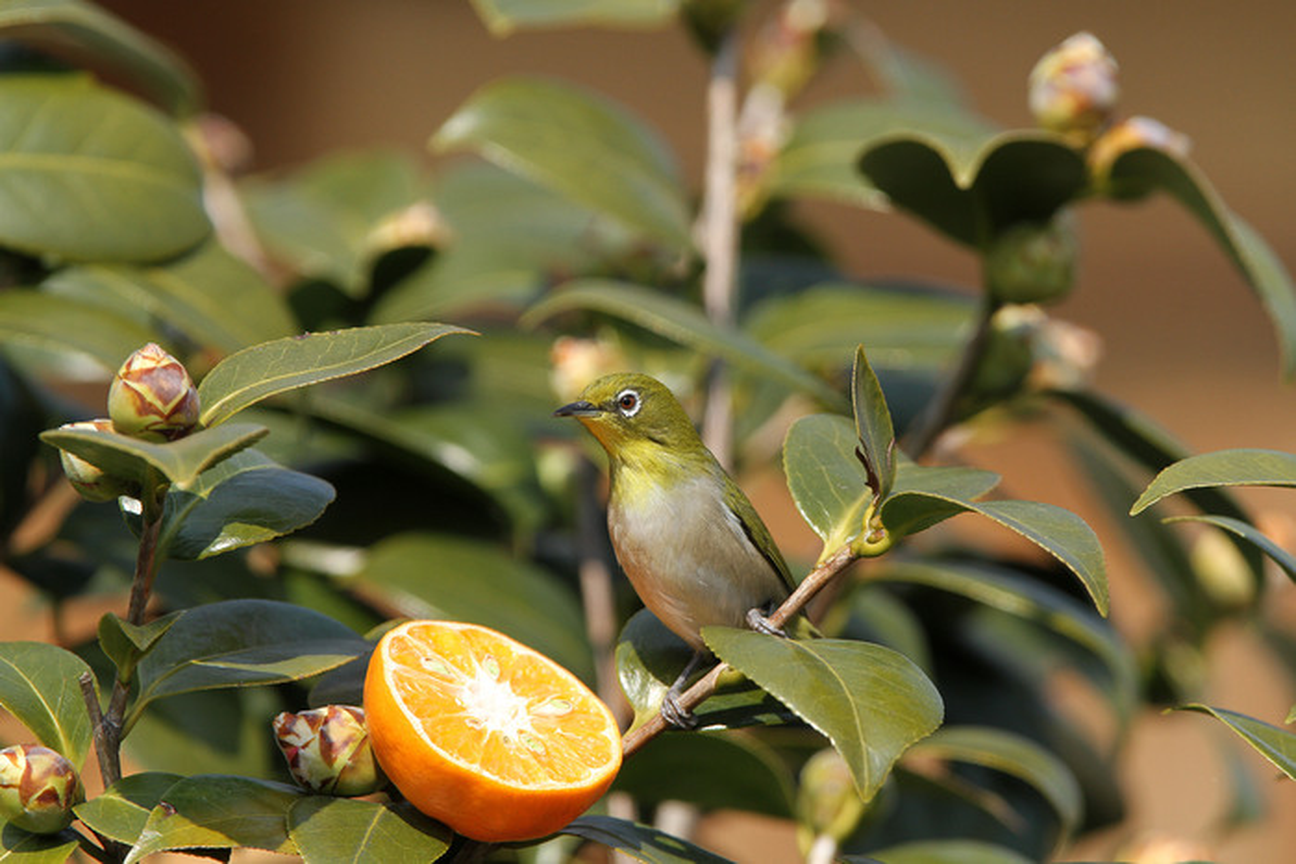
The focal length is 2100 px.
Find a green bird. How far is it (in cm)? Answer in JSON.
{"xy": [680, 518], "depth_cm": 47.8}
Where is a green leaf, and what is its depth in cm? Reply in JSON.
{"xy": [678, 328], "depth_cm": 50.8}
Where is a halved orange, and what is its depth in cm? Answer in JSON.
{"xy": [486, 731], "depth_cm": 39.3}
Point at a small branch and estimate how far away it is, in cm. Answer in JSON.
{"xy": [715, 674], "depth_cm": 38.8}
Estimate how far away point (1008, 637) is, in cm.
68.1
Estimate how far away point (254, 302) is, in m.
0.568
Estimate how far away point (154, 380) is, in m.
0.368
